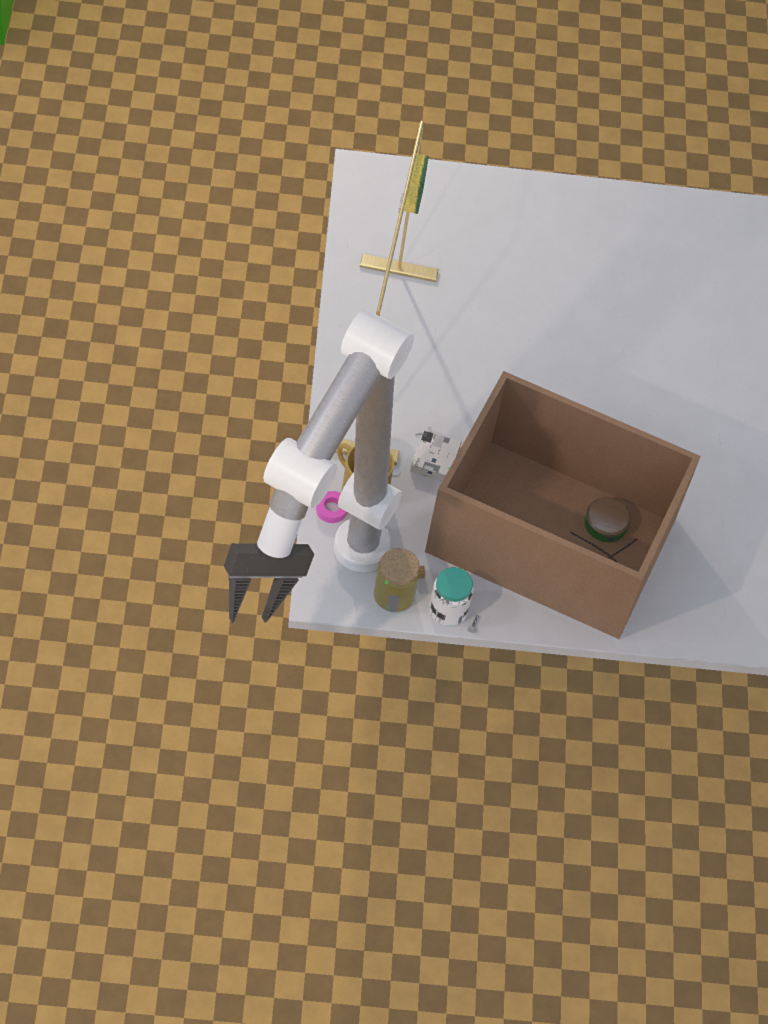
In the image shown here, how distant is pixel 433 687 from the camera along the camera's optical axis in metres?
4.791

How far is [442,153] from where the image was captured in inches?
221.95

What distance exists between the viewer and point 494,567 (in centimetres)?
395.7

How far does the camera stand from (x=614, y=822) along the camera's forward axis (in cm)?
465.6

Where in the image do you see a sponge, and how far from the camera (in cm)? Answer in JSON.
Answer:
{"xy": [416, 184], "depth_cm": 395.4}

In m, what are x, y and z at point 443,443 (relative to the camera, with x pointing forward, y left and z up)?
(4.127, -0.115, 0.133)

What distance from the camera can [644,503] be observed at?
410.1 centimetres

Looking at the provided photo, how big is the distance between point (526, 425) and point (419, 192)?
1.600 ft

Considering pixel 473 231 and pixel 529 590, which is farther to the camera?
pixel 473 231

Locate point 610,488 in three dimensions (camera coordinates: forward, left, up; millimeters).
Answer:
(4111, -437, 45)

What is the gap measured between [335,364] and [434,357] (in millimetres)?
201

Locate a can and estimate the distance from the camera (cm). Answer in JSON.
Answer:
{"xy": [607, 519], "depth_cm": 405.4}

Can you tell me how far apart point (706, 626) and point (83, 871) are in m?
1.436

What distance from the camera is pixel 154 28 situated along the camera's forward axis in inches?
227.56

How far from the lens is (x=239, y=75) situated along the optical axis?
5.718m

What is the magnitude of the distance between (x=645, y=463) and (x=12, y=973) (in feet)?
5.445

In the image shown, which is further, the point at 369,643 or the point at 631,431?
the point at 369,643

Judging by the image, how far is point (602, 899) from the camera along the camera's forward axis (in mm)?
4558

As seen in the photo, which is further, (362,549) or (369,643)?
(369,643)
